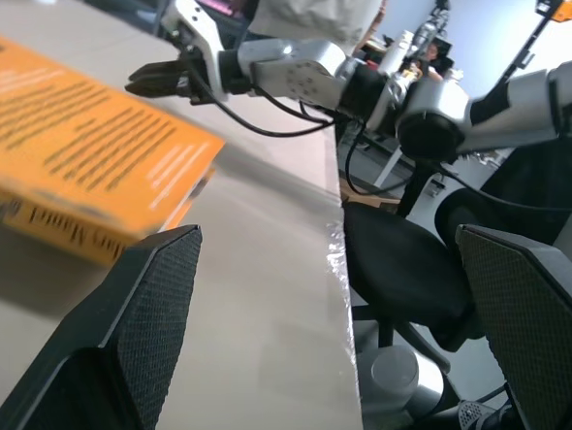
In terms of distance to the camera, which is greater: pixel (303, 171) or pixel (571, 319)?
Pixel (303, 171).

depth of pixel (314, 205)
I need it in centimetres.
43 cm.

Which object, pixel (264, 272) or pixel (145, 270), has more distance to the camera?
Pixel (264, 272).

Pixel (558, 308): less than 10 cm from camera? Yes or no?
Yes.

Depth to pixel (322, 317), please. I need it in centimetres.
30 cm.

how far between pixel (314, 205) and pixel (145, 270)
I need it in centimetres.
36 cm.

